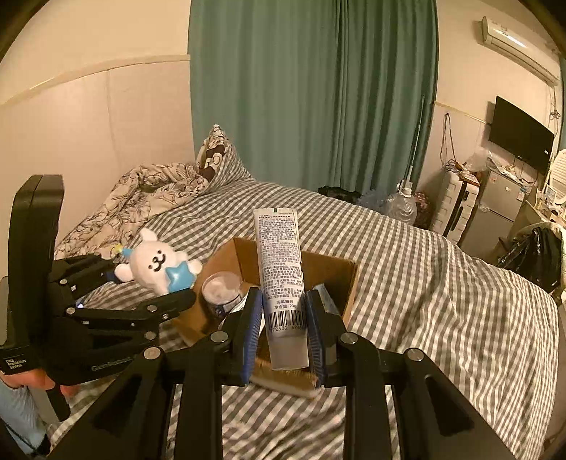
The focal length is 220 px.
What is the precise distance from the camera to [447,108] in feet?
4.338

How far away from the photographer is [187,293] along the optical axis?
16.4cm

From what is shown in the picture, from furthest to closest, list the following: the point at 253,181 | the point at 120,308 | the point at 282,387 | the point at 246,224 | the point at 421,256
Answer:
the point at 253,181 → the point at 246,224 → the point at 421,256 → the point at 120,308 → the point at 282,387

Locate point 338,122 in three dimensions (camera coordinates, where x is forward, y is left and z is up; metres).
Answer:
(1.948, -0.537, 1.054)

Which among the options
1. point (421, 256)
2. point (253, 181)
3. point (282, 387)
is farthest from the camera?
point (253, 181)

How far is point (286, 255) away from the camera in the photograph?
134 millimetres

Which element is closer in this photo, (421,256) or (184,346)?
(184,346)

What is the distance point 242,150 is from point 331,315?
115.3cm

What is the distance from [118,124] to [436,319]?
924mm

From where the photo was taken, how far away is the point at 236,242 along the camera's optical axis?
0.387 m

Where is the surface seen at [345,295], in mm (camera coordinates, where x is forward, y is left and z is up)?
(345, -102, -106)

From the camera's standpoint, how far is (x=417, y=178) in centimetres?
178.3

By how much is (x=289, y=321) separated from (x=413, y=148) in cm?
221.1

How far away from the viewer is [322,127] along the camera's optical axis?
71.72 inches

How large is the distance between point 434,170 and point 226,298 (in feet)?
6.850

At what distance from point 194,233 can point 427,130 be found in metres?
2.044

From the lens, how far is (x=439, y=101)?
1345mm

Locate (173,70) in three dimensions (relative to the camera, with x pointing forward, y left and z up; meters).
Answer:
(0.578, 0.392, 0.577)

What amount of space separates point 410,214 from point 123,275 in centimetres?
160.5

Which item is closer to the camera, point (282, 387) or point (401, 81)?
point (282, 387)

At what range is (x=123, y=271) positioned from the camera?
0.514ft

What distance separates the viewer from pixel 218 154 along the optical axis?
23.36 inches
